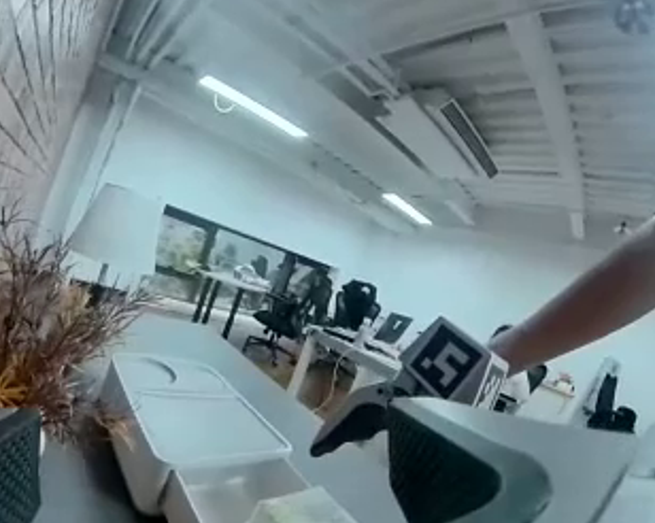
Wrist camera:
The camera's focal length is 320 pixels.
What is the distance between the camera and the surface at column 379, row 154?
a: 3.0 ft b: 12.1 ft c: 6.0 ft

b

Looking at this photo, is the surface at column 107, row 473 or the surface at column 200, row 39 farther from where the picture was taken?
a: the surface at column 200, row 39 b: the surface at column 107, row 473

a

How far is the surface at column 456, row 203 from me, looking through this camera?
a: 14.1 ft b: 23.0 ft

a

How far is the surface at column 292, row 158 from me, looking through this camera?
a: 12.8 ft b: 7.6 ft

a

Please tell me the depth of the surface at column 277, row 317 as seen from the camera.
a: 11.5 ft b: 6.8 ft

a

